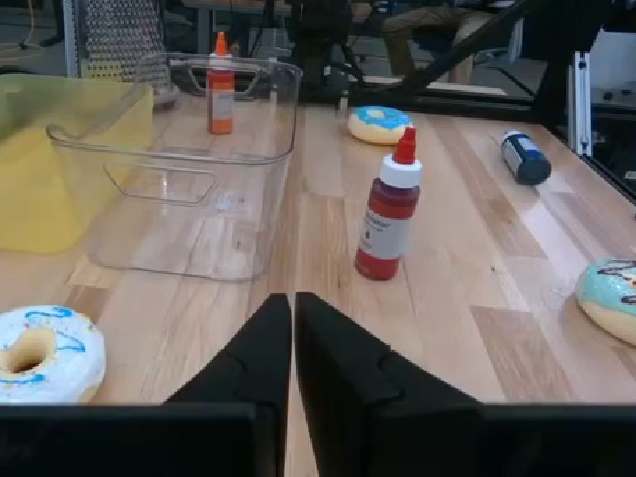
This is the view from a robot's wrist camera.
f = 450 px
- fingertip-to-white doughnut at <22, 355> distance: 21.4 cm
